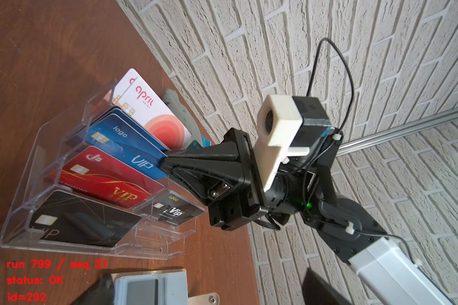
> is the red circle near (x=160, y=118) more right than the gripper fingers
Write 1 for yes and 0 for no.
0
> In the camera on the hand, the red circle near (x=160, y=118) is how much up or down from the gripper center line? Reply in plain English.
From the hand camera's perspective, the red circle near (x=160, y=118) is offset from the gripper centerline by 5 centimeters up.
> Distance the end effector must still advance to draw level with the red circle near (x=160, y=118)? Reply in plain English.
In the gripper's forward direction, the gap from the tips to the red circle near (x=160, y=118) measures 13 centimeters.
